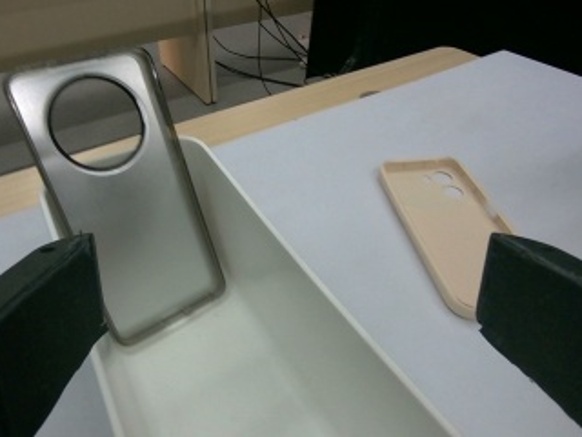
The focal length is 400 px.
Prompt: the depth at the bin at pixel <301, 301>, in centimeters? A rough figure will do.
Response: 19 centimetres

Prompt: Taking the grey case at pixel <128, 219> as the closer one, how much farther is the beige case at pixel <444, 226>, in centimeters? A rough figure will do.
Response: 11 centimetres

Prompt: How far into the scene is the spot at <104, 110>, counting from the camera, in centimeters? A rough figure will do.
Response: 176 centimetres

Prompt: So how far away from us is the spot at <166, 121> in this picture, in centimeters? A rough figure will do.
Response: 23 centimetres

Prompt: What's the range from the camera to the spot at <364, 148>, in centimeters? A rough figure will do.
Response: 42 centimetres

